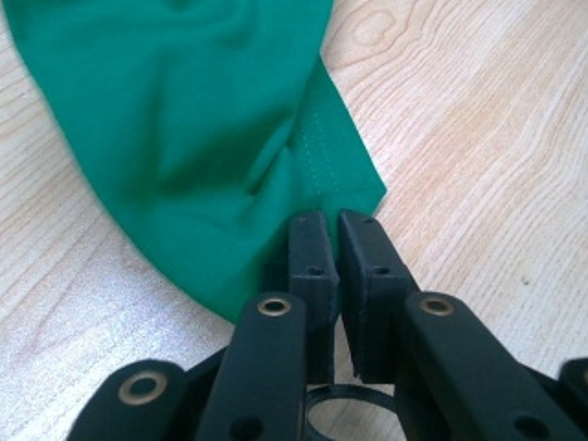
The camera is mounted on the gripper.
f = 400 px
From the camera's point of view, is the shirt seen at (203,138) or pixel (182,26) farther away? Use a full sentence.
Ranking pixel (182,26) and the shirt seen at (203,138) by depth, the farther comes out as pixel (182,26).
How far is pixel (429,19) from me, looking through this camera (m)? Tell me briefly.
In camera coordinates, pixel (429,19) has a depth of 0.170 m.
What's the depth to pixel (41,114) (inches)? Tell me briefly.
The z-distance from the camera to pixel (41,114) is 4.5 in.
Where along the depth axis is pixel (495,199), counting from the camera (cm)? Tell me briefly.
Pixel (495,199) lies at roughly 14.1 cm from the camera.
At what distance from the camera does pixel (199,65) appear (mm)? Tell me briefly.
The depth of pixel (199,65) is 120 mm.
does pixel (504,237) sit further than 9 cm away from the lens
Yes.
